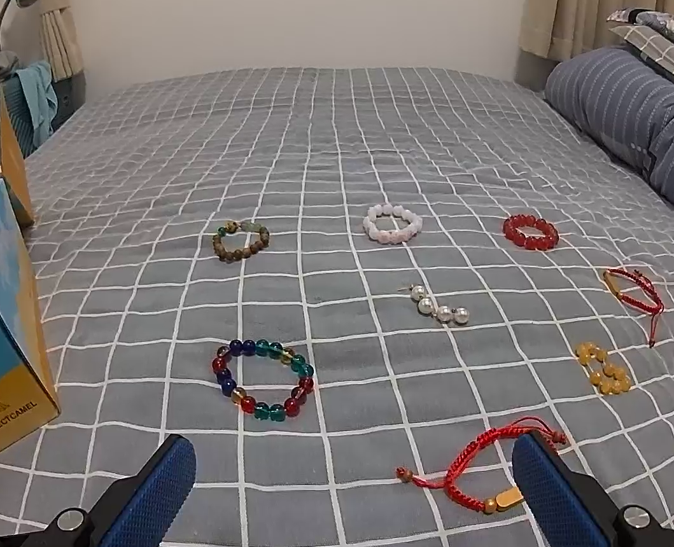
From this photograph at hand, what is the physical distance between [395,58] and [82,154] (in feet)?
3.034

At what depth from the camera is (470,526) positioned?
0.515ft

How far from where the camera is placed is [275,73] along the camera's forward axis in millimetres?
1038

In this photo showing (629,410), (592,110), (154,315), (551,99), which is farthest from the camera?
(551,99)

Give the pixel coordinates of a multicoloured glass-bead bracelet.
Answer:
[264, 380]

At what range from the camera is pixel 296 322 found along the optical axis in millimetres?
280

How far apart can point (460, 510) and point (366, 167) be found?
48.6cm

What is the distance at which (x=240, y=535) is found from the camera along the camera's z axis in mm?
156

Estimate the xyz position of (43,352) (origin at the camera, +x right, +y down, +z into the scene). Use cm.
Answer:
(-23.1, 5.1, 23.9)

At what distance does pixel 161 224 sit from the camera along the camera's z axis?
41.3cm

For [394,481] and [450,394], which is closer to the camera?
[394,481]

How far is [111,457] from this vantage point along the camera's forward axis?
0.598 feet

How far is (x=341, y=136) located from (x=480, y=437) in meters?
0.608

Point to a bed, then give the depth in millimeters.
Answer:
[356, 124], 756 millimeters

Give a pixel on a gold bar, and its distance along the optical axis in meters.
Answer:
(508, 498), 0.164 meters

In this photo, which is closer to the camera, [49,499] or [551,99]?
[49,499]

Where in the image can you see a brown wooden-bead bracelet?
(240,240)

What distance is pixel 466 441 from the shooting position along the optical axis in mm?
203

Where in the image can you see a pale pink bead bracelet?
[393,223]

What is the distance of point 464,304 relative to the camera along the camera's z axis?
0.293 metres

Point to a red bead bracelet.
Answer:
[529,231]

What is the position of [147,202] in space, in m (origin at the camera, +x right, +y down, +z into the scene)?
(-0.252, -0.102, 0.477)

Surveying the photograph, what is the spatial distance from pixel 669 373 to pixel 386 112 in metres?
0.779
